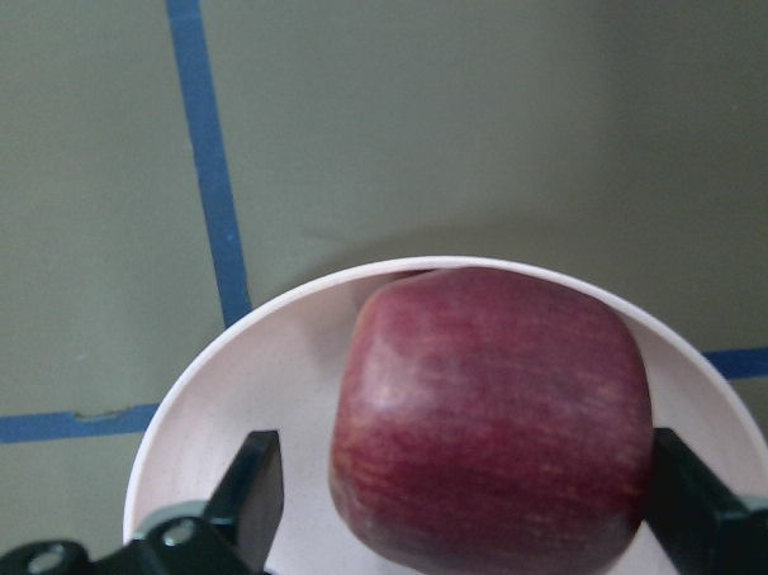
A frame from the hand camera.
Q1. How far should you strafe to line up with the apple in meters? Tell me briefly.
A1. Probably 0.005 m to the right.

